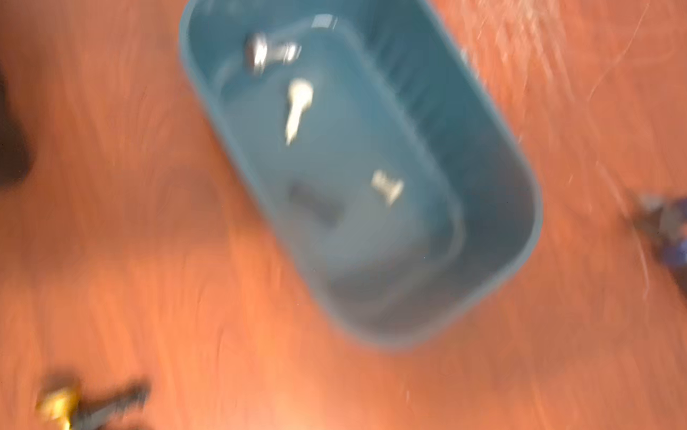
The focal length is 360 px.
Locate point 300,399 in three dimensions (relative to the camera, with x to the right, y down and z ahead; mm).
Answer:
(-32, 127, 248)

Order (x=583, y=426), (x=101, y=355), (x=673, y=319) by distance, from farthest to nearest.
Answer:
(x=673, y=319), (x=583, y=426), (x=101, y=355)

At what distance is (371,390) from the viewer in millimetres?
263

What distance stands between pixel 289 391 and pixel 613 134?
0.35 m

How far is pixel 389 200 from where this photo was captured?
0.30m

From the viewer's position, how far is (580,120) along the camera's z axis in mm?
365

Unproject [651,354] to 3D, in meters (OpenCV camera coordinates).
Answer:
(0.254, 0.111, 0.333)

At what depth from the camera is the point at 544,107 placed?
358 millimetres

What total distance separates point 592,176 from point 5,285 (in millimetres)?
477

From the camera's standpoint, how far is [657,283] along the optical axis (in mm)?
348

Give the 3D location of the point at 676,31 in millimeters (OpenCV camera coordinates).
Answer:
(314, -161, 418)

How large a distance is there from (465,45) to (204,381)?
0.34 meters

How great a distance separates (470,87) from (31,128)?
31.8cm

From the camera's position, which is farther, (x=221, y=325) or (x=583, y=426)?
(x=583, y=426)

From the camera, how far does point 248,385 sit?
0.790 feet

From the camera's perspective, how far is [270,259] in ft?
0.87

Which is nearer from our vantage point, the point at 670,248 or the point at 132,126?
the point at 132,126

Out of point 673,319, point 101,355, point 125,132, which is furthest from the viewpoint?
point 673,319

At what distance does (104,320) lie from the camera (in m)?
0.22

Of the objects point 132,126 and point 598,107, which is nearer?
point 132,126

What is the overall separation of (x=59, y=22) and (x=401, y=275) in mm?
323

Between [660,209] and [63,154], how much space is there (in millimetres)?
500

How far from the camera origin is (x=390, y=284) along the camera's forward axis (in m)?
0.28
